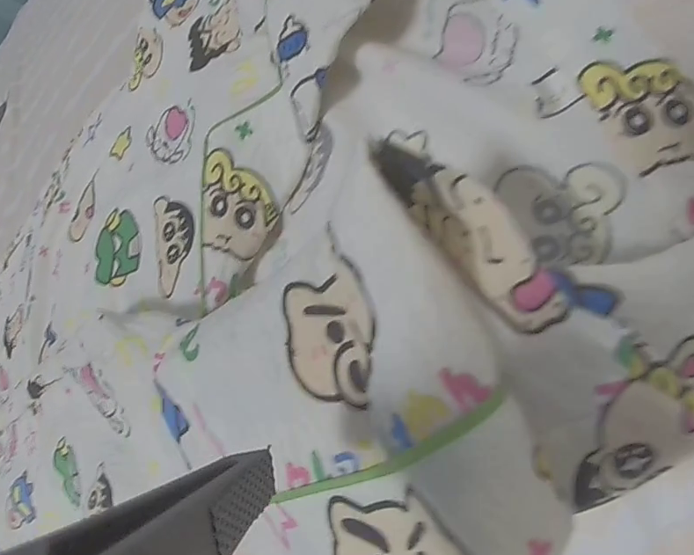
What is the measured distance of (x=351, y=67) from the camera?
0.17 m

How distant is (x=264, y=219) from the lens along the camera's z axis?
19.5cm

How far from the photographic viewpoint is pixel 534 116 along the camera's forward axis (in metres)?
0.13

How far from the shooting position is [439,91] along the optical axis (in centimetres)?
14.9

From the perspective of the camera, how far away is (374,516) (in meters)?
0.11

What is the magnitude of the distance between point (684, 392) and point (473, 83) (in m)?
0.12

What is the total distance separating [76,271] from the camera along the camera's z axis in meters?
0.31

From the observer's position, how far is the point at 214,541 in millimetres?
78

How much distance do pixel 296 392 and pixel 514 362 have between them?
62 millimetres

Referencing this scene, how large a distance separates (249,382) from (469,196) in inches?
3.42

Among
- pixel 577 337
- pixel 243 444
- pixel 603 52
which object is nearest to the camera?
pixel 577 337

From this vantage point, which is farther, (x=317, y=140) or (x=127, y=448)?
(x=127, y=448)

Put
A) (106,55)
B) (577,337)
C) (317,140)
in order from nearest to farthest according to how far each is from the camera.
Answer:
1. (577,337)
2. (317,140)
3. (106,55)

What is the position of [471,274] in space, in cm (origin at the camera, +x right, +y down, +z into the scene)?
(2.8, 0.0, 10.1)

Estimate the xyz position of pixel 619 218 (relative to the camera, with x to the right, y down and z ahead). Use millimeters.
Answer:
(75, -16, 110)

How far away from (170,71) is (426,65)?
0.665 ft

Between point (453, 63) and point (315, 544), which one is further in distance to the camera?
point (453, 63)

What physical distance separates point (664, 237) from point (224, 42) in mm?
250

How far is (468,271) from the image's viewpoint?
0.10 meters

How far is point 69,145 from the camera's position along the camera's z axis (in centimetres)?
36.9

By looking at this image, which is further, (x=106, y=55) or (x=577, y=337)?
(x=106, y=55)

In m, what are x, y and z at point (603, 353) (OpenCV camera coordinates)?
(0.052, 0.017, 0.084)

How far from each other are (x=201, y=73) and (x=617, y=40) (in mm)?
228
